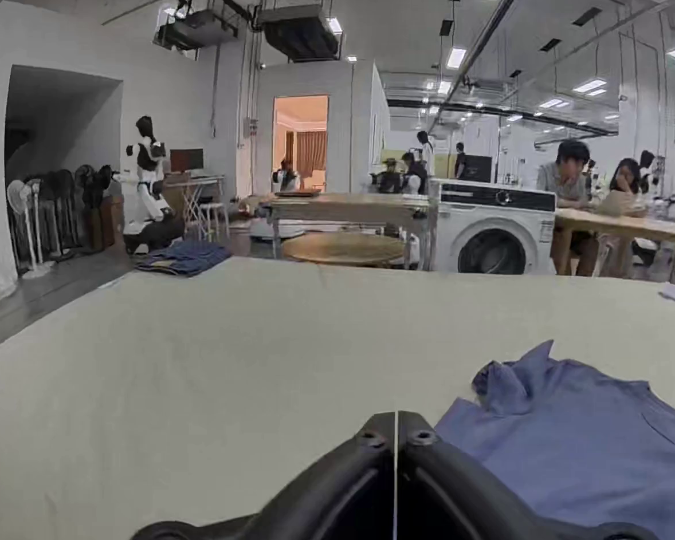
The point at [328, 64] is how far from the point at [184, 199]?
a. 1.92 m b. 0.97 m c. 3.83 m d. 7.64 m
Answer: c.
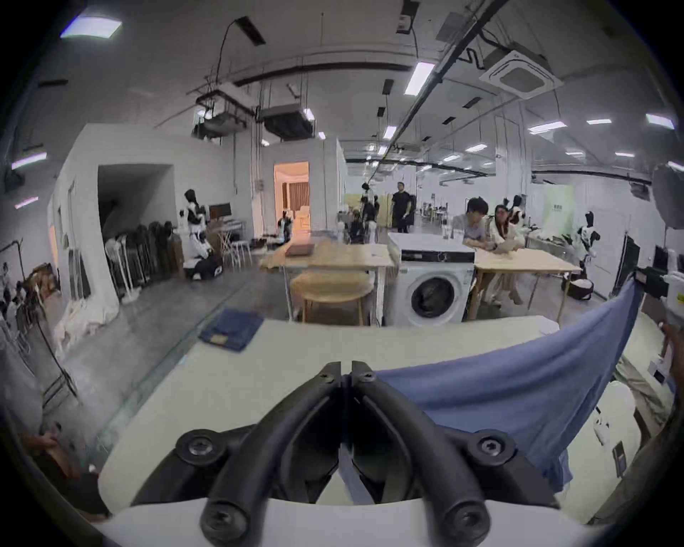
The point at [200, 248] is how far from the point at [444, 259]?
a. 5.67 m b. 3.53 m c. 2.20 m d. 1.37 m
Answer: b.
